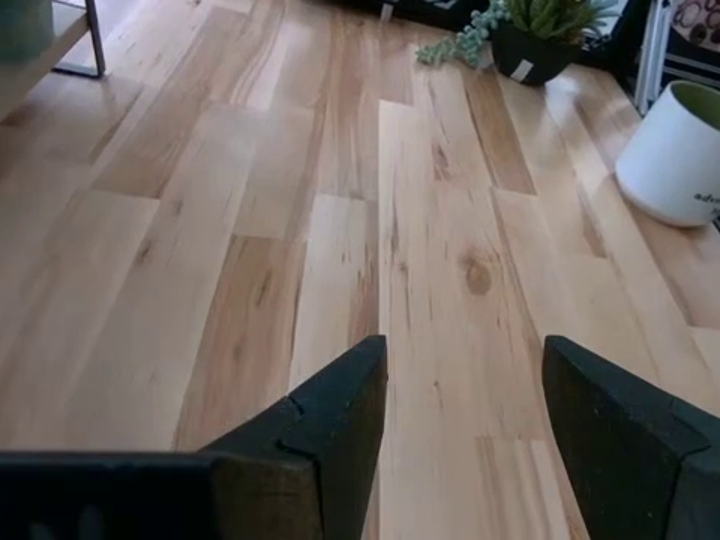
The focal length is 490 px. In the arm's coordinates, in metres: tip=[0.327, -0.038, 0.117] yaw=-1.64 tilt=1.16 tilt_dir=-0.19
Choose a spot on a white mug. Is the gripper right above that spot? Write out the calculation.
White mug: pixel (705, 147)
Spot straight below the gripper: below the image
Offset right in the image ≈ 0.220 m
Offset up in the image ≈ 0.265 m
Image right, in the arm's axes = (cos(yaw), sin(yaw)) = (cos(-1.64), sin(-1.64)) = (-0.069, -0.998)
Image up, in the arm's axes = (-sin(yaw), cos(yaw)) = (0.998, -0.069)
Move = offset right × image right + offset up × image up = 0.220 × (-0.069, -0.998) + 0.265 × (0.998, -0.069) = (0.249, -0.238) m
New position = tip + move = (0.327, -0.038) + (0.249, -0.238) = (0.576, -0.276) m
Distance to move = √(0.249² + (-0.238)²) = 0.344 m
Lined up (within 0.02 m)? 0.344 ≥ 0.02, so no
